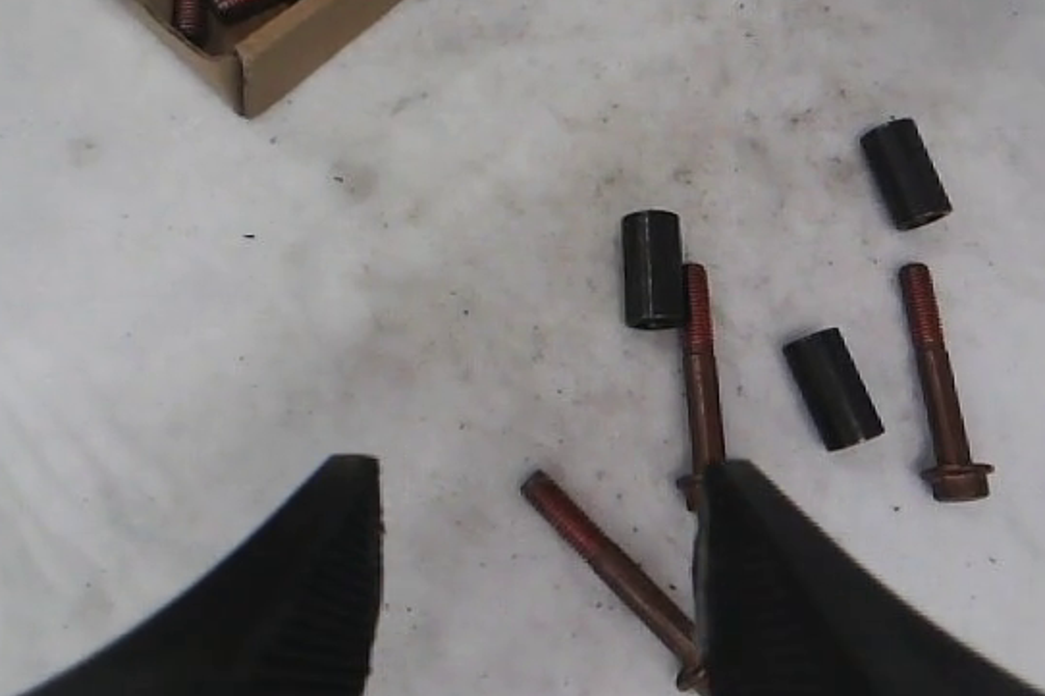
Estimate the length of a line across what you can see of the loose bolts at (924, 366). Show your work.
Physical size ≈ 6.7 cm
Edges: (900, 291), (967, 500)
Size in pixels = √((967 − 900)² + (500 − 291)²) = 219 px
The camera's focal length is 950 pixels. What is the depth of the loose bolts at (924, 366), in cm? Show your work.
Depth = focal length × physical size / size in pixels = 950 × 6.7 / 219 = 29.1 cm
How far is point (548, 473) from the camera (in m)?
0.269
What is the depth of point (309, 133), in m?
0.287
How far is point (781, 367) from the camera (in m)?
0.292
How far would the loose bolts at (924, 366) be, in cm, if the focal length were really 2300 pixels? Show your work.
Depth = focal length × physical size / size in pixels = 2300 × 6.7 / 219 = 70.4 cm
